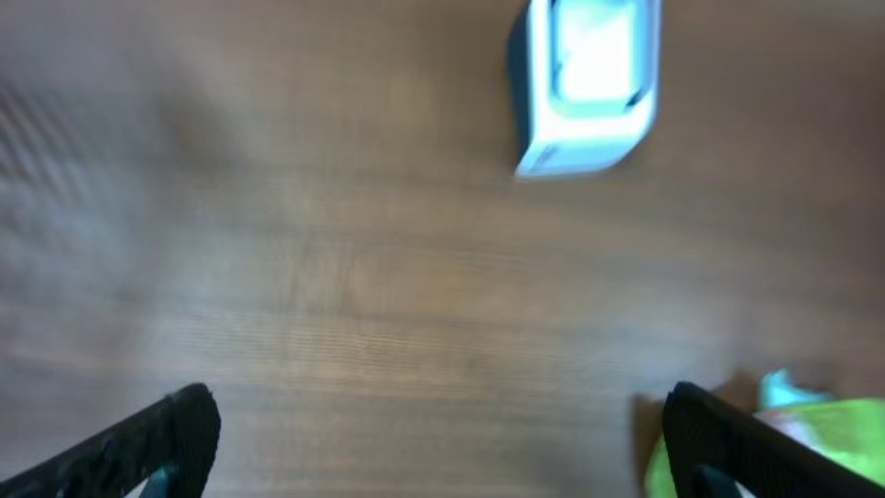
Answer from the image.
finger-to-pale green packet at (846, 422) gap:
392 millimetres.
